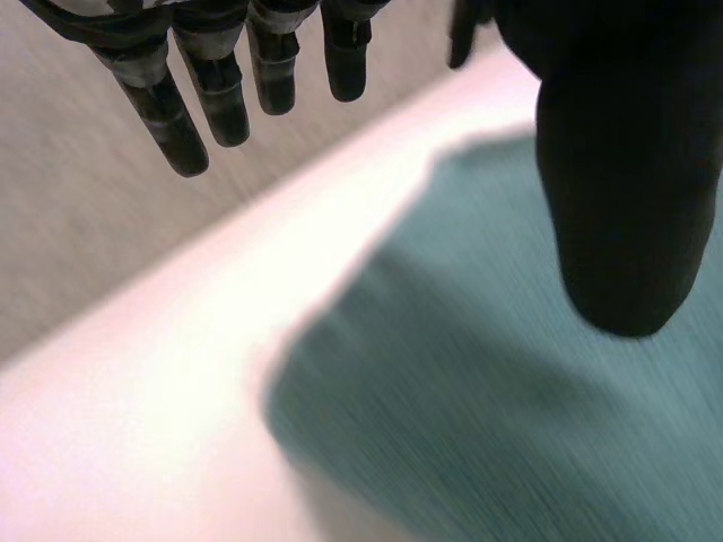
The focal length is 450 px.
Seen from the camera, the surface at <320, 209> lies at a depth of 50.1 cm.
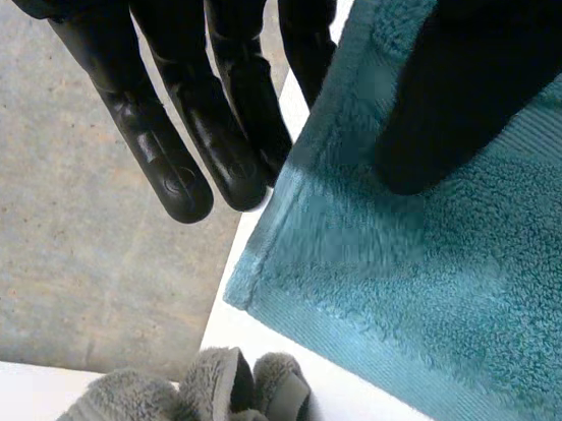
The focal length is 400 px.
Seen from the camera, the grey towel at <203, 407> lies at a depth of 17.9 cm.
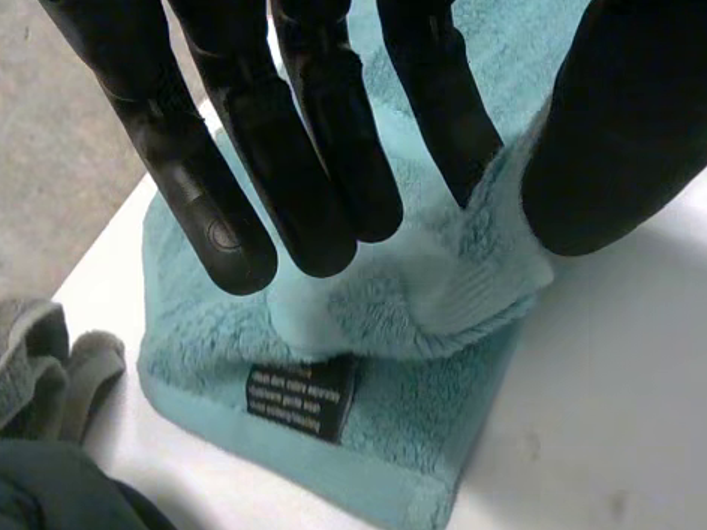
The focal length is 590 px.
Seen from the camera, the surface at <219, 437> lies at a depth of 23.0 cm.
